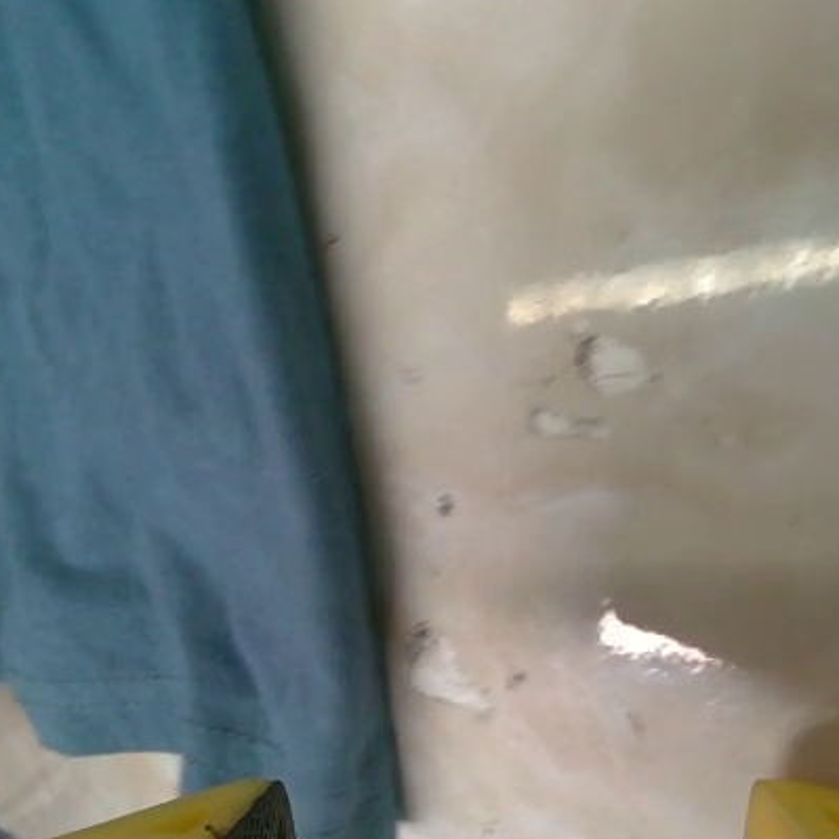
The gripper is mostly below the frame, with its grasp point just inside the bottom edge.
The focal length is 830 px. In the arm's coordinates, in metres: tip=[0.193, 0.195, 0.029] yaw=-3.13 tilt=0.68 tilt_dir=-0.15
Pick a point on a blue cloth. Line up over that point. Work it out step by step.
Blue cloth: at (85, 341)
Where the gripper would land: (611, 740)
Error right in the picture ≈ -0.111 m
Error up in the picture ≈ 0.042 m
Picture right, in the arm's axes = (cos(yaw), sin(yaw)) = (cos(-3.13), sin(-3.13)) = (-1.000, -0.012)
Picture up, in the arm's axes = (-sin(yaw), cos(yaw)) = (0.012, -1.000)
Move = error right × picture right + error up × picture up = -0.111 × (-1.000, -0.012) + 0.042 × (0.012, -1.000) = (0.112, -0.041) m
Target = tip + move = (0.193, 0.195) + (0.112, -0.041) = (0.305, 0.154) m
Distance to move = √(0.112² + (-0.041)²) = 0.119 m
Lined up to begin with (within 0.02 m)? 0.119 ≥ 0.02, so no
